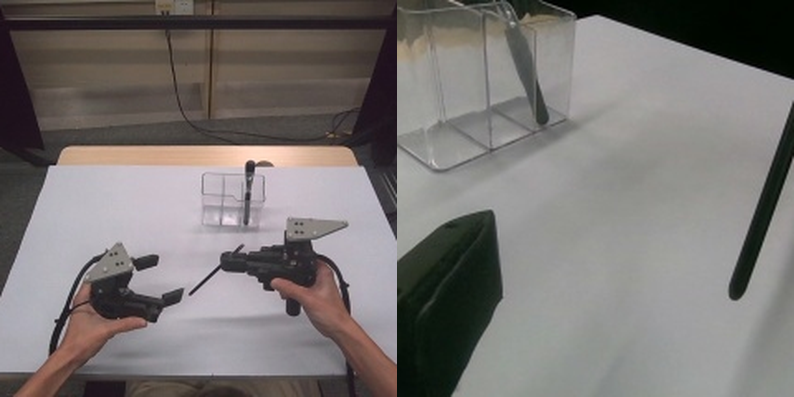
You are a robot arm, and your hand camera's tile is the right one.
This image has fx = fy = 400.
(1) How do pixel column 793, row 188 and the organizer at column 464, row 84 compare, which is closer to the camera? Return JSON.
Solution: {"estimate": "organizer at column 464, row 84"}
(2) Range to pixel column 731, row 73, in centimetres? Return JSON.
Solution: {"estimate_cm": 48.6}
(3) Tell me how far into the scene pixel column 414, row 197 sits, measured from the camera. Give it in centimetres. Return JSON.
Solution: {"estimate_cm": 25.0}
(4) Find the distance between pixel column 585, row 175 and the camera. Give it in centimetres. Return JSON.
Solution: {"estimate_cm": 28.6}
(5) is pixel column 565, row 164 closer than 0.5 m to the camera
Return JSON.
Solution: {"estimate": true}
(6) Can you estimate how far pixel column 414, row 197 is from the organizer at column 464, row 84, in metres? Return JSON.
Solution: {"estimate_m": 0.075}
